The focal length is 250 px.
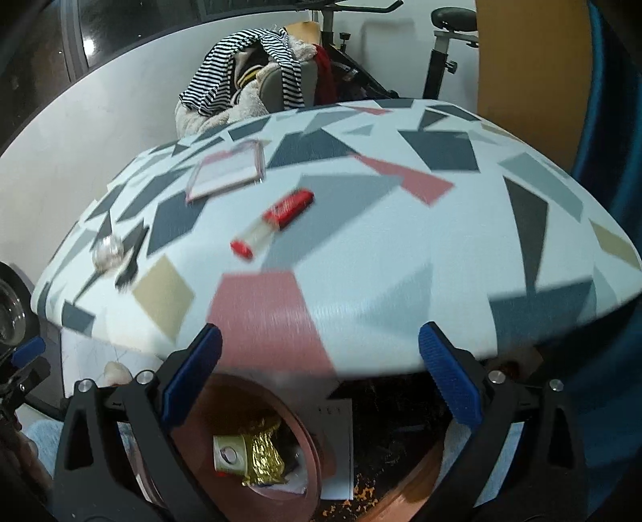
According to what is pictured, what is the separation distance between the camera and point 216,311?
0.155 meters

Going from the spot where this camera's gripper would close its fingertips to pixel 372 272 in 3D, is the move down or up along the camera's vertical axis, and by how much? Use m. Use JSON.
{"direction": "up", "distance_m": 0.027}

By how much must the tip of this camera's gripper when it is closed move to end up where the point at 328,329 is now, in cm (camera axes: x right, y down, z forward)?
(0.3, 0.4, 0.6)

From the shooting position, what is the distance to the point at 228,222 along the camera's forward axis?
22.2 cm

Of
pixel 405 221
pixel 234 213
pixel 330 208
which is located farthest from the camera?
pixel 234 213

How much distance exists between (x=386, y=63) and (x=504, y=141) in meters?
1.109

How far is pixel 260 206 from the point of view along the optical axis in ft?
0.757

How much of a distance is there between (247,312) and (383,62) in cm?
142.9

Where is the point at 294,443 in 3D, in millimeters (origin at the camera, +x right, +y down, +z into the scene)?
(-51, 352, 371)

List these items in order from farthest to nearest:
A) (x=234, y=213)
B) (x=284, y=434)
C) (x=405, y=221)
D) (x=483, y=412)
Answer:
(x=284, y=434)
(x=234, y=213)
(x=405, y=221)
(x=483, y=412)

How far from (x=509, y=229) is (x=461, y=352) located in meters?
0.141

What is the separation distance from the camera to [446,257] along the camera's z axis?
0.153m

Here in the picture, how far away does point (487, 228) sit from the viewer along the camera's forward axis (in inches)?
6.42

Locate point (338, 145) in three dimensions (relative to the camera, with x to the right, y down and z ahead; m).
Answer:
(0.024, -0.151, 0.308)

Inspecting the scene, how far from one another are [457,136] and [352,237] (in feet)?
0.889

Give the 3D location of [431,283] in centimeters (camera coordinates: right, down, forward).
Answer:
(6.8, 1.6, 14.2)

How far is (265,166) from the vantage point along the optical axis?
0.297 m

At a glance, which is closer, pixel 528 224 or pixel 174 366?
pixel 174 366

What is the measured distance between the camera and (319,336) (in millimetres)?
135

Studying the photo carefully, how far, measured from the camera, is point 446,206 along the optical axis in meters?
0.188

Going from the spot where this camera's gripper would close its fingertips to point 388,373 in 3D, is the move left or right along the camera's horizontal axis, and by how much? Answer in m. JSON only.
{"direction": "right", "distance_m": 0.036}

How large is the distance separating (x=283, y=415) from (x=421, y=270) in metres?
0.216

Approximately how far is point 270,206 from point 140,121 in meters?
1.136

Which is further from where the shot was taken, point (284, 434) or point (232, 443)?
point (284, 434)

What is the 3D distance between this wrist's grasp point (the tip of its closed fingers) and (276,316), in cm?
3.3

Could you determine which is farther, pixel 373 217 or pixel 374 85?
pixel 374 85

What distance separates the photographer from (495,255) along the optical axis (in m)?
0.145
